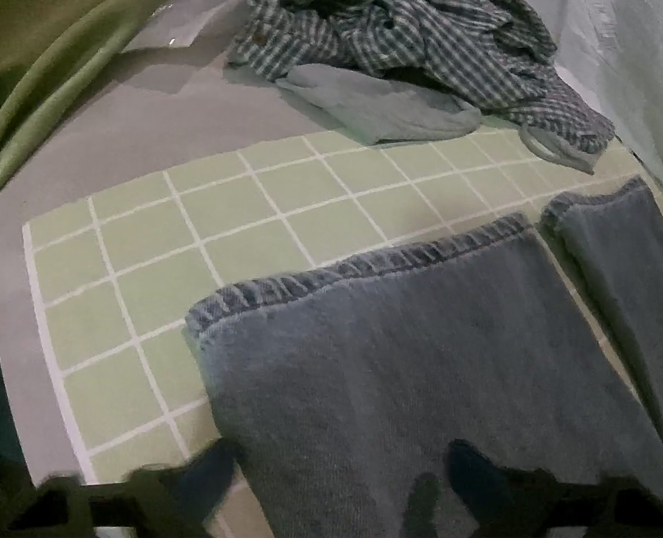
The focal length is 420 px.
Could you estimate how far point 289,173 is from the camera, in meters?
0.253
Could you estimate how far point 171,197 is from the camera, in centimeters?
22.5
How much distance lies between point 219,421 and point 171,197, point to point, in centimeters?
13.0
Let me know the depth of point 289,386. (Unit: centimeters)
16.7
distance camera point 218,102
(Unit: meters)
0.288
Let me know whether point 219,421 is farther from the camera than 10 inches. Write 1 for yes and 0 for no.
0
